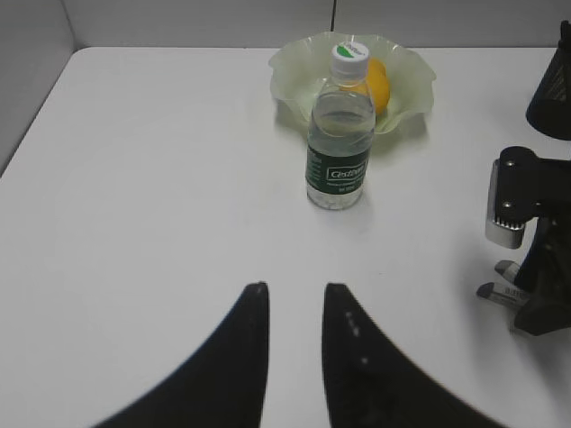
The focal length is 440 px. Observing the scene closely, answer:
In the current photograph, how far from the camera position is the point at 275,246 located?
43.7cm

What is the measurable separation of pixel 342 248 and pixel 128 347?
21.1 cm

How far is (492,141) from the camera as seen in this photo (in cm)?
54.9

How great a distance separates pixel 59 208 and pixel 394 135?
1.291 feet

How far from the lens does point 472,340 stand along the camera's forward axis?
37.8 centimetres

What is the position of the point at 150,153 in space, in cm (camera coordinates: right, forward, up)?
(-15.9, 52.2, 7.1)

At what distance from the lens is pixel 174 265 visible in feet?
1.382

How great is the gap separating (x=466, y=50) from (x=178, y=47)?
0.452 m

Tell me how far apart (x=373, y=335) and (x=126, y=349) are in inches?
12.78

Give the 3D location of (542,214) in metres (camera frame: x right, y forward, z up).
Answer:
(0.165, 0.287, 0.000)

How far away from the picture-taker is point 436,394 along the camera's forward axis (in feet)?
0.234

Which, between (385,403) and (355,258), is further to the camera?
(355,258)

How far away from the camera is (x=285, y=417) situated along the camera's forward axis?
33.6cm

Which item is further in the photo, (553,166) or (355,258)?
(355,258)

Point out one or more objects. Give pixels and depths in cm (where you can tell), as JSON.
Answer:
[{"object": "plate", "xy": [303, 74], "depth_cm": 60.1}, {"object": "water bottle", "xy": [339, 150]}, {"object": "mango", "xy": [380, 83], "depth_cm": 53.8}]

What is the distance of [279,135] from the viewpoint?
549 mm

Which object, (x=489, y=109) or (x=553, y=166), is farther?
(x=489, y=109)

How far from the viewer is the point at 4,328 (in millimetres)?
377
